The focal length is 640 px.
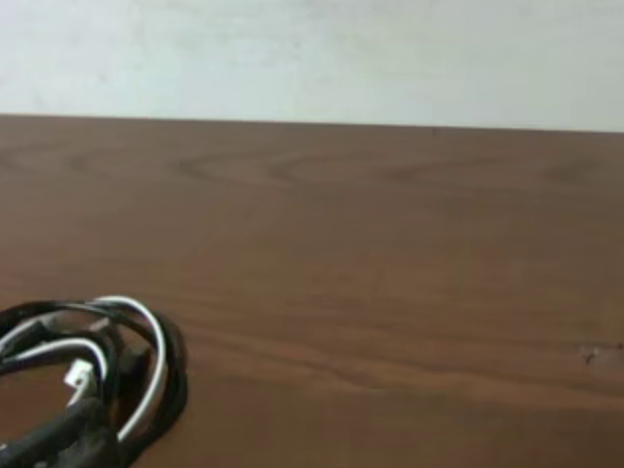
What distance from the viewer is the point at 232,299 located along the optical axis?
16.41 inches

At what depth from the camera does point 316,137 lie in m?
0.621

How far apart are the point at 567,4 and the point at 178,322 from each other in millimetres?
399

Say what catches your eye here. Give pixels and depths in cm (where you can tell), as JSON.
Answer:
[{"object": "dark brown wooden table", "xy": [593, 239], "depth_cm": 41.3}, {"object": "off-white wall", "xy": [433, 2], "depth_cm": 55.2}, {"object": "thin black cord", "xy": [176, 386]}, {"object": "thin white cord", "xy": [83, 374]}]

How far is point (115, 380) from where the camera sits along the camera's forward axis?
34.0 cm

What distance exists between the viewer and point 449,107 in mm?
595

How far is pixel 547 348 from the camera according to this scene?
334mm

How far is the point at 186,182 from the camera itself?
0.570m

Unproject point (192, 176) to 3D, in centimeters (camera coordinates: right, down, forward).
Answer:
(-9.9, -4.9, 57.6)

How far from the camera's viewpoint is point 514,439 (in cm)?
28.8

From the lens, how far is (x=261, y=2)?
606mm

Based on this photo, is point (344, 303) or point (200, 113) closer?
point (344, 303)

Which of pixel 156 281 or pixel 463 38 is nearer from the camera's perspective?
pixel 156 281

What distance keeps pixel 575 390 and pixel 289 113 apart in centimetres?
43.0

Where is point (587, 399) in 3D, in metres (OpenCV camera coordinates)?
(0.136, 0.082, 0.299)

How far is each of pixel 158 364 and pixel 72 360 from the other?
57 mm

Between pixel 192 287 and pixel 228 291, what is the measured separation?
26 millimetres

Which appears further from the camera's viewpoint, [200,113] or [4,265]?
[200,113]
